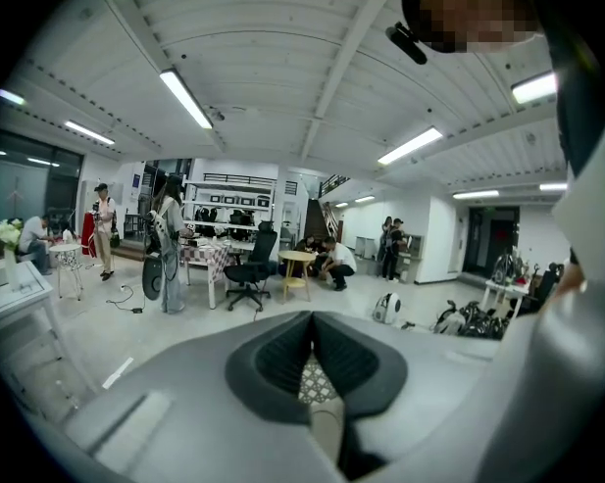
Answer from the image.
Compare the depth of the spot at [246, 248] and the spot at [183, 241]. Which is farther?
=> For the spot at [246, 248] versus the spot at [183, 241], the deeper object is the spot at [246, 248].
Compare the depth of the spot at [428, 161] and the spot at [206, 155]. Which is farther?
=> For the spot at [428, 161] versus the spot at [206, 155], the deeper object is the spot at [206, 155].
Compare the depth of the spot at [379, 208] and the spot at [287, 279]. Which is farther?
=> For the spot at [379, 208] versus the spot at [287, 279], the deeper object is the spot at [379, 208].
Find the distance between the spot at [246, 248] and the spot at [287, 279]. I need it in metres.
=> From the spot at [246, 248] to the spot at [287, 279] it is 1.14 m.
